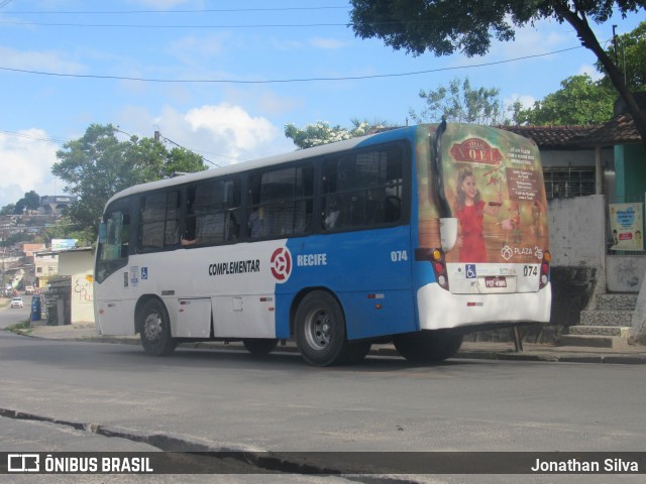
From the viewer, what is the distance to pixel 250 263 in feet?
44.1

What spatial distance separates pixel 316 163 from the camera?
1231 cm

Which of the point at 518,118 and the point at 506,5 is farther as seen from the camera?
the point at 518,118

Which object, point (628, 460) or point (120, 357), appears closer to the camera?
point (628, 460)

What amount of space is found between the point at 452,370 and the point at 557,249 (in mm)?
6006

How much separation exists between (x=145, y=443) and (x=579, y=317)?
1106cm

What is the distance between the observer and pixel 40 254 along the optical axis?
38.4 meters

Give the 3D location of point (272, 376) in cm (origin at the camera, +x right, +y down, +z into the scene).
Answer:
(-74, 196, 1166)

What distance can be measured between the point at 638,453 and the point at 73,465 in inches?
161

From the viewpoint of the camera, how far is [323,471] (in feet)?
17.8

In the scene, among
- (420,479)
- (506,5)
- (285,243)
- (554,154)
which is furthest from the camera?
(554,154)

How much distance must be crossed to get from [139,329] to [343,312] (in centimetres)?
595

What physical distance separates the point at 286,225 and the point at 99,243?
6.32 m

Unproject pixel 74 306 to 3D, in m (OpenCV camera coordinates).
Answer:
(-10.89, 2.80, 35.09)

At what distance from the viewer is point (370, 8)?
688 inches

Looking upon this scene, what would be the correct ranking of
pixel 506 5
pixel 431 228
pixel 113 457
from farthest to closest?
pixel 506 5, pixel 431 228, pixel 113 457

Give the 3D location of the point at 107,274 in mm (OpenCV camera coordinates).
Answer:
(-4559, 694, 16969)

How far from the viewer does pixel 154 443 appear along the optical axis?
258 inches

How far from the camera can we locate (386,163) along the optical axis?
11.3 metres

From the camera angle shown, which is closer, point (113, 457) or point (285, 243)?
point (113, 457)

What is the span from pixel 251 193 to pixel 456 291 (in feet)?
13.9

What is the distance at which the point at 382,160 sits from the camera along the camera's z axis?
448 inches

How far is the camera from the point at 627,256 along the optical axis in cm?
1573
